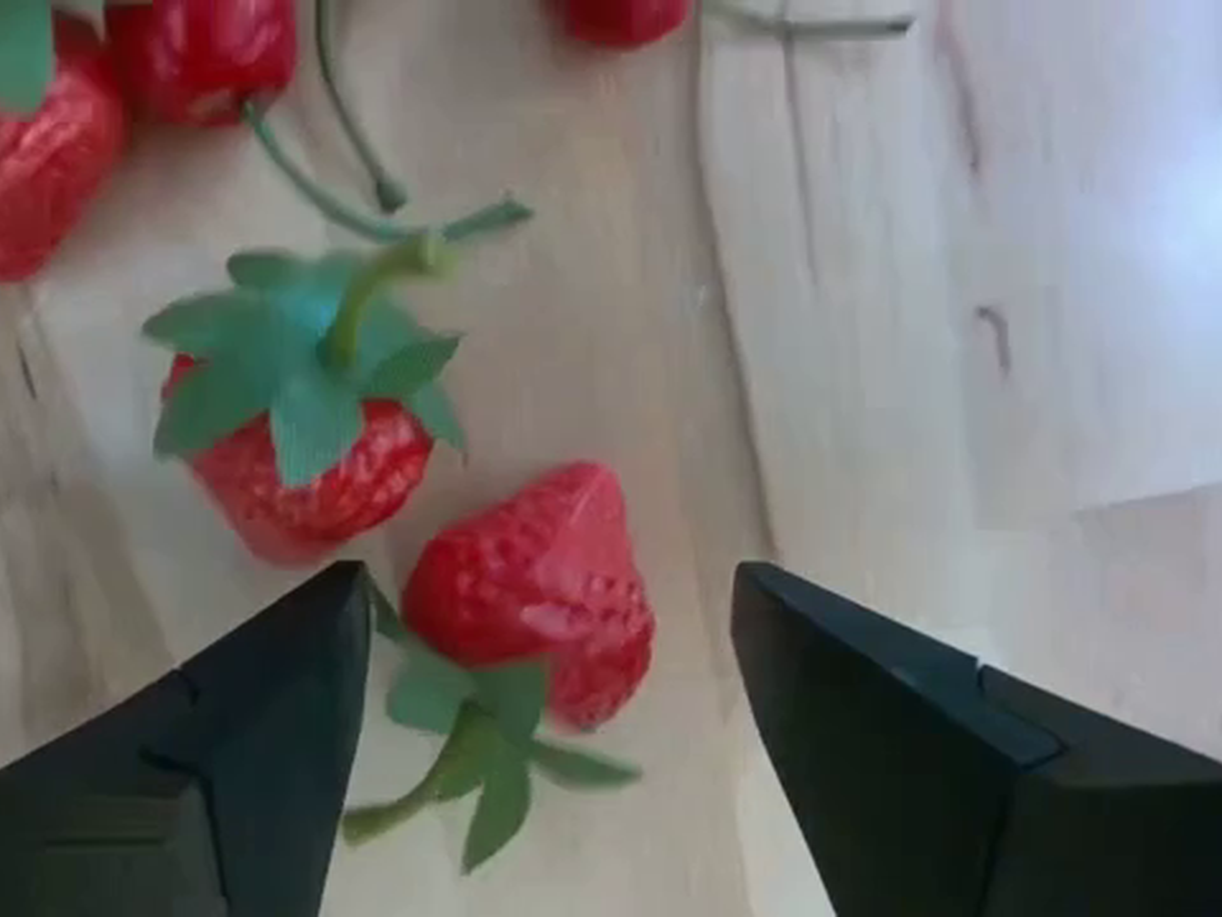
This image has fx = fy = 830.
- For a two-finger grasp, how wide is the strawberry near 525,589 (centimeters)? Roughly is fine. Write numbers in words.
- Three centimetres.
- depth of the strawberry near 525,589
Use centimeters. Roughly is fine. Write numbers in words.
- Ten centimetres.
